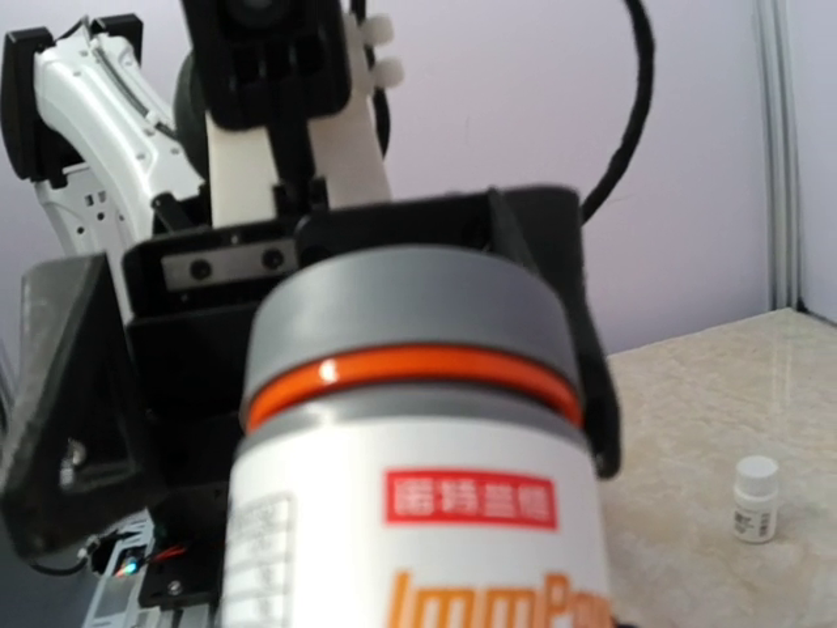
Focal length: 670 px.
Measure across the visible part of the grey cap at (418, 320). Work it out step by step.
Physical size ≈ 4.5 cm
Edges: (252, 330), (564, 313)
Size in pixels = √((564 - 252)² + (330 - 313)²) = 312 px
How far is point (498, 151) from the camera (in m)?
0.755
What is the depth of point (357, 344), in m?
0.079
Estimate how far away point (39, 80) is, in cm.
36.8
